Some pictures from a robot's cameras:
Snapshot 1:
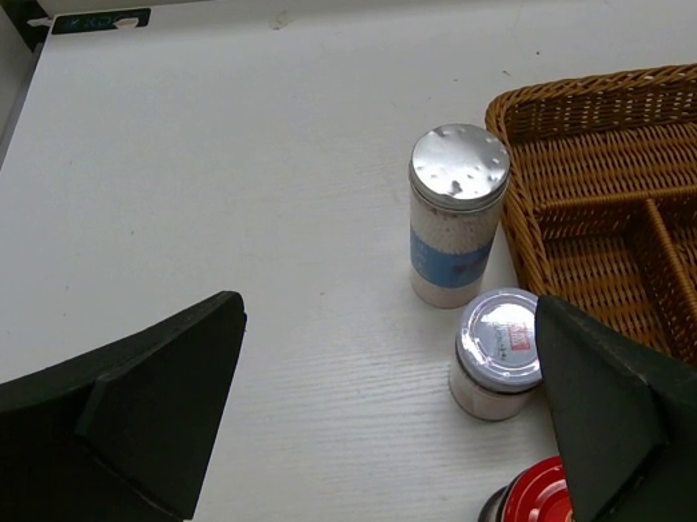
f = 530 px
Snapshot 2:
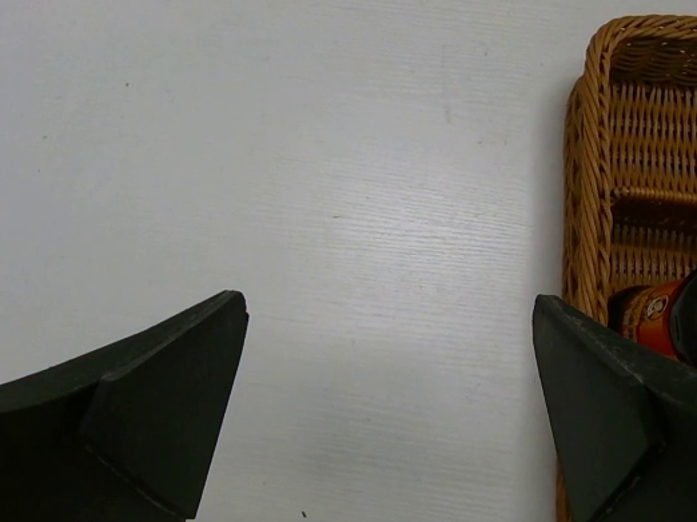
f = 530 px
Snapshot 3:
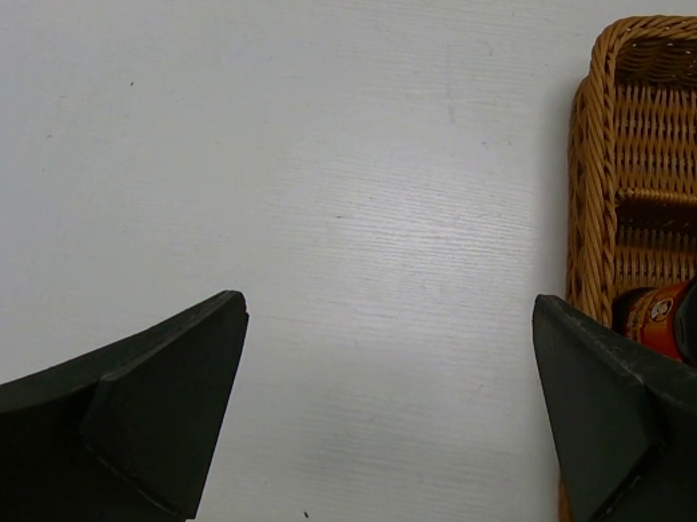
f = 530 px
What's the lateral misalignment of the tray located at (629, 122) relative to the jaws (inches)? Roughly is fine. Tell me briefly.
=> Best guess: 7 inches to the right.
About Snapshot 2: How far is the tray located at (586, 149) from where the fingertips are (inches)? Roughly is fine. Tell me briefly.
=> About 9 inches from the tray located at (586, 149).
